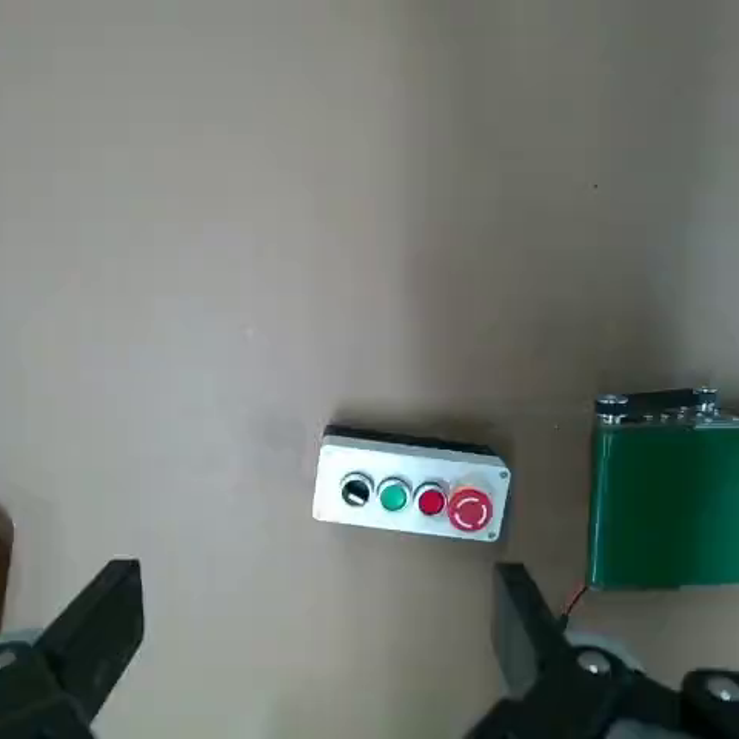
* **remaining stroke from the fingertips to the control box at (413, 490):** 14.3 in
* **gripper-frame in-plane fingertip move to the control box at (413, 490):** 2.2 in to the right and 3.7 in down
